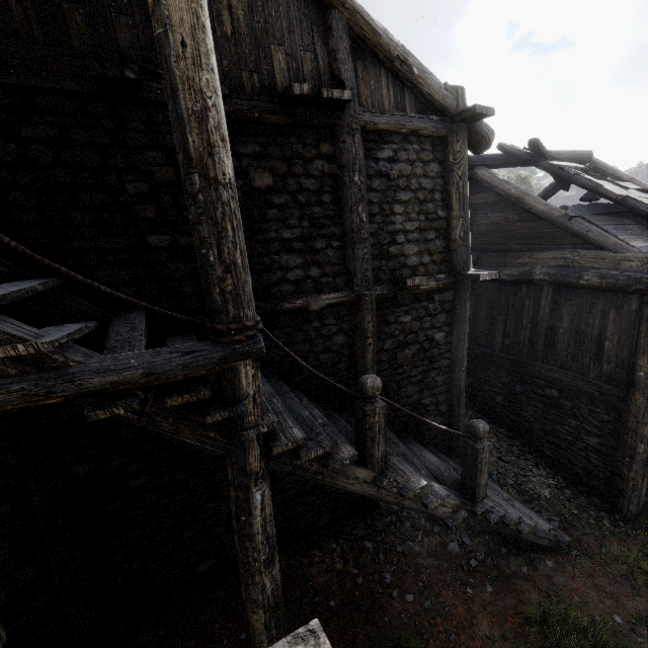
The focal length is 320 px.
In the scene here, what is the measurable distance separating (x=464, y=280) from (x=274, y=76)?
499 cm

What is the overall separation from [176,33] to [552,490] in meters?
10.2

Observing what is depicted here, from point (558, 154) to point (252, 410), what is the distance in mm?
12684

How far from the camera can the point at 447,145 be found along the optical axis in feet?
20.3

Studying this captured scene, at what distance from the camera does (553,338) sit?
8.12 m

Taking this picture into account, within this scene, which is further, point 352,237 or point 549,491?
point 549,491

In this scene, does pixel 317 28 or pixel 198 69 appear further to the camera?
pixel 317 28

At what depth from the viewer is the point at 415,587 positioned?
18.6 feet

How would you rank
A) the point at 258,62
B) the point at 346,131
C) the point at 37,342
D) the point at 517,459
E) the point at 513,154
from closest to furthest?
1. the point at 37,342
2. the point at 258,62
3. the point at 346,131
4. the point at 517,459
5. the point at 513,154

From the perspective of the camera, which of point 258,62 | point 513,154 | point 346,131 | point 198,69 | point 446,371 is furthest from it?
point 513,154

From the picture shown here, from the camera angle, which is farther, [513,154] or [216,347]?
[513,154]

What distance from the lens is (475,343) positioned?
10328 mm

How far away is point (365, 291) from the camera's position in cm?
581

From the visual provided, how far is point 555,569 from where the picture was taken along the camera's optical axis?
597 centimetres

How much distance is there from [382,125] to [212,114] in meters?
3.88

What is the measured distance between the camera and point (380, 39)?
5.17m

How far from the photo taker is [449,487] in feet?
17.7

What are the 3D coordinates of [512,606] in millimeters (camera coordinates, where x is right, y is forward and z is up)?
(3167, 5434, -4746)

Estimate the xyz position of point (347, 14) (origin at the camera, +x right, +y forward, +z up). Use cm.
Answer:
(36, 490, 468)

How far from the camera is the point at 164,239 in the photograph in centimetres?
447

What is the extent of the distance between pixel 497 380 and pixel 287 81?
30.1 ft

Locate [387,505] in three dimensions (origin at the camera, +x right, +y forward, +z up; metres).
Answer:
(1.39, 7.14, -4.01)

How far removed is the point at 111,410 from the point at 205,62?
2.79 meters
